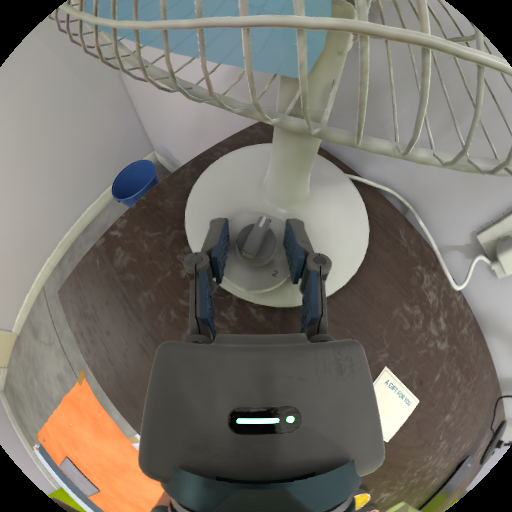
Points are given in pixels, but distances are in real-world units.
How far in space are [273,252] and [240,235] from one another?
2.8 centimetres

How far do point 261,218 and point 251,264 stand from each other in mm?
36

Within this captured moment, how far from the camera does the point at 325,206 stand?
0.573 feet

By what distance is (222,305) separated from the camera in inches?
6.94

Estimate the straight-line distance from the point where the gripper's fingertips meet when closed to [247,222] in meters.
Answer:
0.034

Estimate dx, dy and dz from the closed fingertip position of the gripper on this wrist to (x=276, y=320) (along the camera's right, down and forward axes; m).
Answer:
(0.018, 0.071, 0.036)

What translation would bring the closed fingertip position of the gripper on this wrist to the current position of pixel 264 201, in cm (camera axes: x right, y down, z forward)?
(0.7, -3.9, 3.2)

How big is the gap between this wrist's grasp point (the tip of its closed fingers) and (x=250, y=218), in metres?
0.037

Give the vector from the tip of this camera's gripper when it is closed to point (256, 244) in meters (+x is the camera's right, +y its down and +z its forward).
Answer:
(0.000, 0.002, -0.007)

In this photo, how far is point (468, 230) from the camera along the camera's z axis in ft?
0.437

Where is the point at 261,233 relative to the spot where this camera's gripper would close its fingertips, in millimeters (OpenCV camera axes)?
(3, -6, -4)

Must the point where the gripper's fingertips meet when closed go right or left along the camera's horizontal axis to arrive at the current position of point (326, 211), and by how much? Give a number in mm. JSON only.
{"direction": "right", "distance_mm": 67}

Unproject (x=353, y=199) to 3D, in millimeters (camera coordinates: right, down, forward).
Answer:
(112, -65, 195)

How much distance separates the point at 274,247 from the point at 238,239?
27 mm

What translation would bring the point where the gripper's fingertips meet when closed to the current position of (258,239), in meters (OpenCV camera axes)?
(0.001, -0.001, -0.006)

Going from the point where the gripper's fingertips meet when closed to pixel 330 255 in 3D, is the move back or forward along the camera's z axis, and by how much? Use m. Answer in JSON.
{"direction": "forward", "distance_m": 0.033}

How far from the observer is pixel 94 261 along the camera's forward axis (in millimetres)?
188

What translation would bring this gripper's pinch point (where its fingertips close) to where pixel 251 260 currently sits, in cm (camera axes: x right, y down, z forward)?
(-0.4, 1.3, 0.4)

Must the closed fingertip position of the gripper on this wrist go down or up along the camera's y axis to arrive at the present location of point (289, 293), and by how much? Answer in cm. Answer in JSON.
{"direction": "down", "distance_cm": 4.3}

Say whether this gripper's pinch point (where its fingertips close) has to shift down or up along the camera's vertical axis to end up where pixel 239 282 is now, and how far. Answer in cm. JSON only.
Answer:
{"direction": "down", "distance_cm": 3.0}
